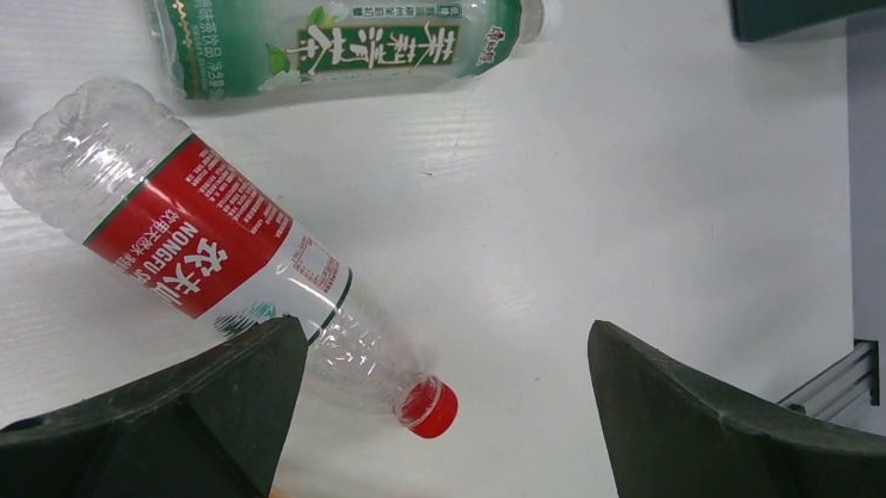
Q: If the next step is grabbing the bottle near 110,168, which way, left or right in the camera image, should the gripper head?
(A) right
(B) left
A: B
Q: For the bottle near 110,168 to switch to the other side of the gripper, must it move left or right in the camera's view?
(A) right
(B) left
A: A
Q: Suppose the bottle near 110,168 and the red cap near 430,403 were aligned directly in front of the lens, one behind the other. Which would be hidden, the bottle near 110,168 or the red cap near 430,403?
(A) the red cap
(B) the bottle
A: A
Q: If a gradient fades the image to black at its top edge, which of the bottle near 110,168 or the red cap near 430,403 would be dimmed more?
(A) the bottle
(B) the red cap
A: A
